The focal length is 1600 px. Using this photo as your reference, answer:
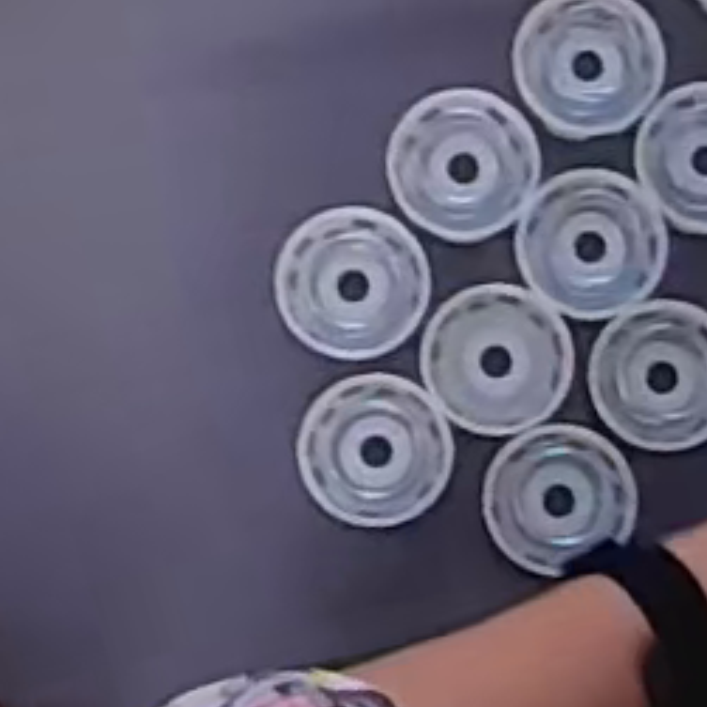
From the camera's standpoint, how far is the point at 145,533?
2.184 feet

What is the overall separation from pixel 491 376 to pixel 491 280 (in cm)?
4.0

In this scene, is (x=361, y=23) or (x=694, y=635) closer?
(x=694, y=635)

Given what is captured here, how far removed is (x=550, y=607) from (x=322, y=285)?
0.24 metres

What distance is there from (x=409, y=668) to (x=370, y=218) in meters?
0.27

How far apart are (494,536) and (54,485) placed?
7.24 inches

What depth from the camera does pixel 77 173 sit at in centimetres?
69.1

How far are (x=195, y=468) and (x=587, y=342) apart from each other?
0.557 ft

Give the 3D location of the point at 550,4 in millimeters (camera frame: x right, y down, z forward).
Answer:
(81, -143, 668)

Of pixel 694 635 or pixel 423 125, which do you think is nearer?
pixel 694 635

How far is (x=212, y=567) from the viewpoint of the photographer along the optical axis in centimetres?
65.8

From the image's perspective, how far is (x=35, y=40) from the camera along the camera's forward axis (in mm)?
694

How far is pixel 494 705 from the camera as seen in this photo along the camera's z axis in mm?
432

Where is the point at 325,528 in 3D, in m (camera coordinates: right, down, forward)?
(-0.012, 0.071, 0.650)

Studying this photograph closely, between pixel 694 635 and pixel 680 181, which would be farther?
pixel 680 181

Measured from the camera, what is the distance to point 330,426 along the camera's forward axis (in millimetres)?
656

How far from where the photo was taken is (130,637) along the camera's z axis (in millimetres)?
658

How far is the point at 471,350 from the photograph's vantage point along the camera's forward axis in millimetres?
652

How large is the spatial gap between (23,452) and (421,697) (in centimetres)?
29.8

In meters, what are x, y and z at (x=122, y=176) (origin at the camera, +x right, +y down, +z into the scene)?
(-0.096, -0.074, 0.690)

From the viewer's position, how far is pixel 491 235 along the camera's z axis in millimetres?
660
